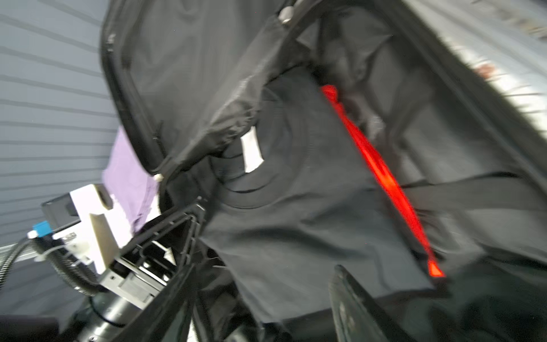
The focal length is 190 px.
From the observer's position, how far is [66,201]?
0.192 meters

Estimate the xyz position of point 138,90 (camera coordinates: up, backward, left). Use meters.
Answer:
(0.139, -0.372, 0.242)

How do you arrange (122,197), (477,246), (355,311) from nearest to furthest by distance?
(355,311)
(477,246)
(122,197)

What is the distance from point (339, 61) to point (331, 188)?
0.127 metres

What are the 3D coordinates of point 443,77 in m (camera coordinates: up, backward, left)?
(0.058, -0.132, -0.124)

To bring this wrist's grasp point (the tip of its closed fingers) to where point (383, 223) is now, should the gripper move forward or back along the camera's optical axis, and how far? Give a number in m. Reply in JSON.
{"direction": "forward", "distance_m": 0.084}

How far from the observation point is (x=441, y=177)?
163mm

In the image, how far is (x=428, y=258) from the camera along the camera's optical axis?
0.559 ft

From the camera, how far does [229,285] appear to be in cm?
31.7

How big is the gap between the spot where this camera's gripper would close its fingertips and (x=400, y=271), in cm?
14.4

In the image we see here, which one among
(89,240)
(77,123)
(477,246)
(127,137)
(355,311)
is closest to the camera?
(355,311)

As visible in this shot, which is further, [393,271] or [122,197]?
[122,197]

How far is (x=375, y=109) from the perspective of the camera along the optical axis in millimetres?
192

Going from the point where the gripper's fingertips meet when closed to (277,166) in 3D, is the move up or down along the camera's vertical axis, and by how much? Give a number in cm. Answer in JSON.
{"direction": "up", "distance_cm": 5.1}

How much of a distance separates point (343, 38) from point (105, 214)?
30.9cm

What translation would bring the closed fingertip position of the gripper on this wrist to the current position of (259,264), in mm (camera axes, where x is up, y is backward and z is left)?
(-68, -156, 4)

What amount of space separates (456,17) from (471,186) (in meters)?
0.166

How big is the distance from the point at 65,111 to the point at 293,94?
61.1 centimetres

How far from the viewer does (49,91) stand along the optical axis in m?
0.445

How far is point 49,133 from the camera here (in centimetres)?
50.7

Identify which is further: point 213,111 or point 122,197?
point 122,197

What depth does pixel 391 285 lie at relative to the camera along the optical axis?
0.577 ft

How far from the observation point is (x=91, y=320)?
0.186 m

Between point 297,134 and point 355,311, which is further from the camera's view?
point 297,134

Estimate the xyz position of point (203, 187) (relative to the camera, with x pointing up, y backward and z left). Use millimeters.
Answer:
(-31, -298, 93)

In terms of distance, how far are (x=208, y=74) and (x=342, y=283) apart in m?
0.282

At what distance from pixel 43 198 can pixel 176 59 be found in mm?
707
